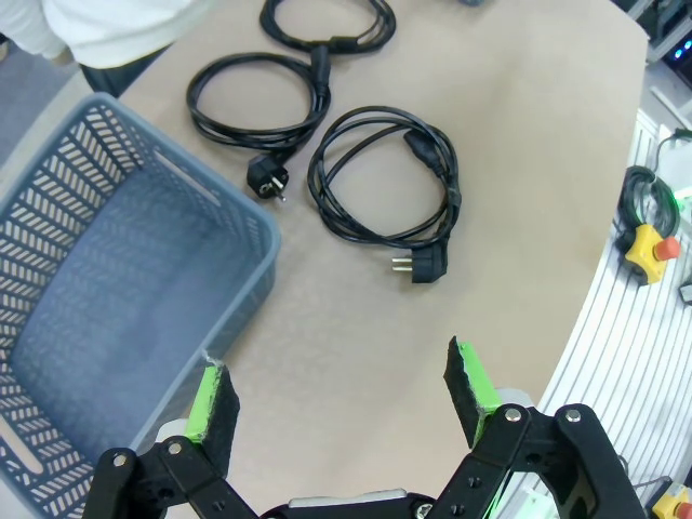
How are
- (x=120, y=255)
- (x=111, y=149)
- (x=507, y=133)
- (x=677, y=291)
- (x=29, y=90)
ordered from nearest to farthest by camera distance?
1. (x=111, y=149)
2. (x=120, y=255)
3. (x=507, y=133)
4. (x=677, y=291)
5. (x=29, y=90)

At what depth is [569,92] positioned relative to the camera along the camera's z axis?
1.530 feet

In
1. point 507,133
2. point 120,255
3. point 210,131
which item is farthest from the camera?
point 507,133

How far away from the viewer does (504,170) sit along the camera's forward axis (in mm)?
423

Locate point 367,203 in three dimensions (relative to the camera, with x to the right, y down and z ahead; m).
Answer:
(0.019, -0.063, 0.396)

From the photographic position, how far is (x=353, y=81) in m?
0.427

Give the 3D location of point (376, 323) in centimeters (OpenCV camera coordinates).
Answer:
(2.7, 5.6, 37.2)

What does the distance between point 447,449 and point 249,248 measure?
0.278 m

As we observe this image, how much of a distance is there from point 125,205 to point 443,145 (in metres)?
0.347

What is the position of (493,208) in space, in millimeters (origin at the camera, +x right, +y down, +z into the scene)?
(161, -63, 411)

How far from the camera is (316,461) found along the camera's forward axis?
0.339m

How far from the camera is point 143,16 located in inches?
14.75

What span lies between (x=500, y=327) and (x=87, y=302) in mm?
431

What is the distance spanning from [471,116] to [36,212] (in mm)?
479

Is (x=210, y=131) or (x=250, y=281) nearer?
(x=250, y=281)

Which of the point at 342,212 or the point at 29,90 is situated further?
the point at 29,90

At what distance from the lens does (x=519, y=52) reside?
0.471 m

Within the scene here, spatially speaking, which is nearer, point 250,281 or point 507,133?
point 250,281

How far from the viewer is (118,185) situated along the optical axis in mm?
366

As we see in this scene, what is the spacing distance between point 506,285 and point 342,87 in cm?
29.0

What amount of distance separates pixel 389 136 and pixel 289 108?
11.6 centimetres

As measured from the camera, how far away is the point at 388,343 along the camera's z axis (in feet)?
1.213

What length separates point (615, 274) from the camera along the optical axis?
1.874 feet
